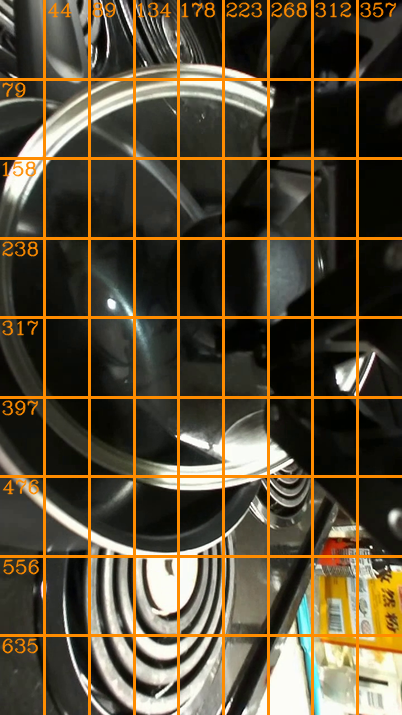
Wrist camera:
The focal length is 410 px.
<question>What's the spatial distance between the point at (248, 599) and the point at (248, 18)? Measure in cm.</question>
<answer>76.3</answer>
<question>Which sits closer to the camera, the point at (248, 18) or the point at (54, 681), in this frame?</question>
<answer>point at (54, 681)</answer>
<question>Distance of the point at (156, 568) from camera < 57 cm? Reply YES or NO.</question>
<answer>YES</answer>
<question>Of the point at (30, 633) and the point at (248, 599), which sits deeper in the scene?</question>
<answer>point at (248, 599)</answer>
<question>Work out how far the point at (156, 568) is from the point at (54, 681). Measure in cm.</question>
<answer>7.6</answer>
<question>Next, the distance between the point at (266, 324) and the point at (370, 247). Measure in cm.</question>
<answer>6.9</answer>
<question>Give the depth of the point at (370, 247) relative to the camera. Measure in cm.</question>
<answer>7.4</answer>
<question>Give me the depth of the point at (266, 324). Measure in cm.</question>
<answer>14.2</answer>
